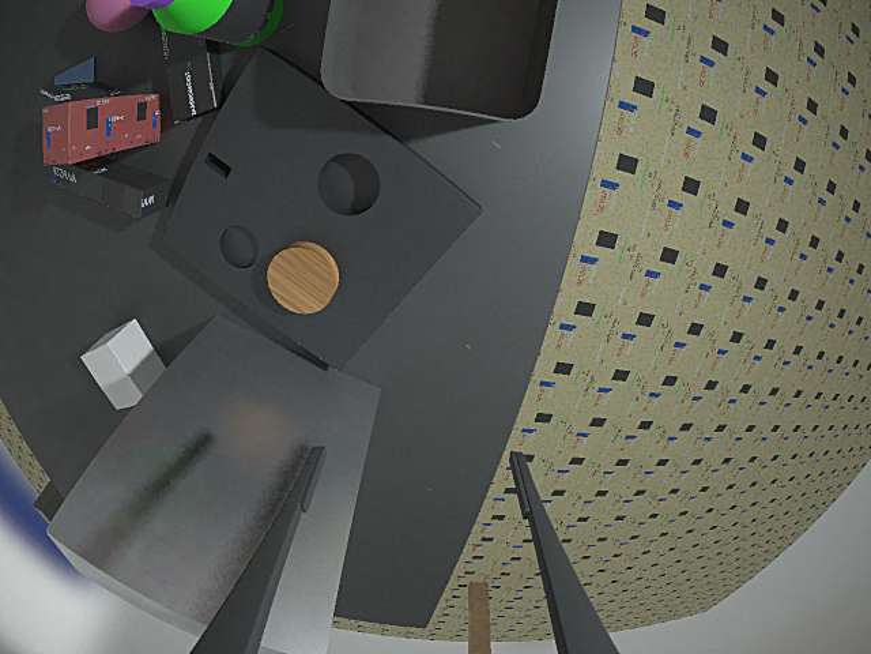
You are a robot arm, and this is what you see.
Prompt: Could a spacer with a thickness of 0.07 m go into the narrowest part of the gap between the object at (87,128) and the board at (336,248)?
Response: no

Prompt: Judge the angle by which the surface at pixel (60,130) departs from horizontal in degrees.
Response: about 0°

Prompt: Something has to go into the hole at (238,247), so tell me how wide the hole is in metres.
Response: about 0.03 m

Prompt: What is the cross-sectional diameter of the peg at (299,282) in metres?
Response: about 0.05 m

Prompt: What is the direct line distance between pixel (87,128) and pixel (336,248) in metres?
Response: about 0.20 m

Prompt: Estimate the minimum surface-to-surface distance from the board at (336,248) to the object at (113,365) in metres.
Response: about 0.12 m

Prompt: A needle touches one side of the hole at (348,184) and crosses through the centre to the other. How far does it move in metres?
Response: about 0.04 m

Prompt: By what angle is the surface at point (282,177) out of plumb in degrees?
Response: about 90°

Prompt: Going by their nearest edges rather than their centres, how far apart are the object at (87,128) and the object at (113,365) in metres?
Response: about 0.18 m

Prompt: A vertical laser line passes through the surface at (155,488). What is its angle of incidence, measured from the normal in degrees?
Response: about 90°

